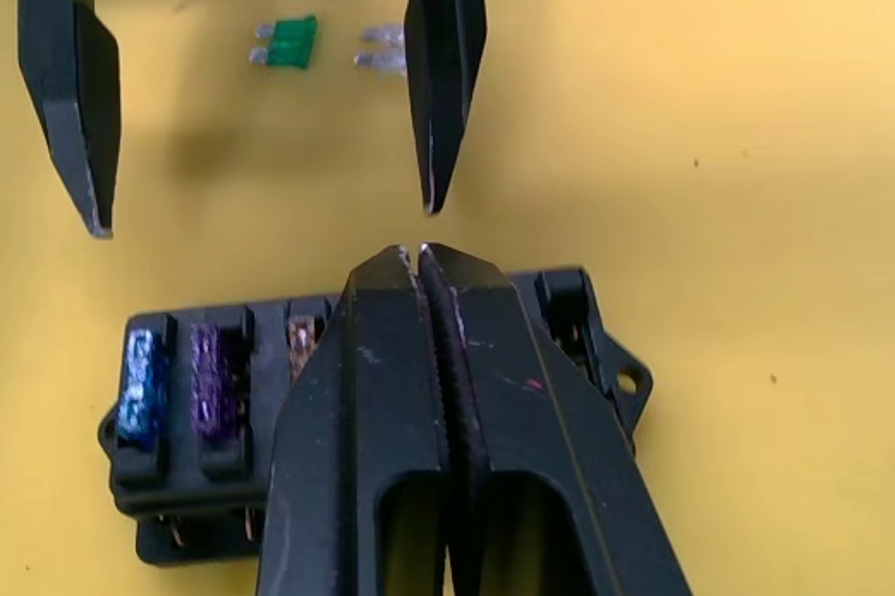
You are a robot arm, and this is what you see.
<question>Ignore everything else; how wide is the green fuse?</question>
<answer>About 1.7 centimeters</answer>
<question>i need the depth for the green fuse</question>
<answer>About 19.6 centimeters</answer>
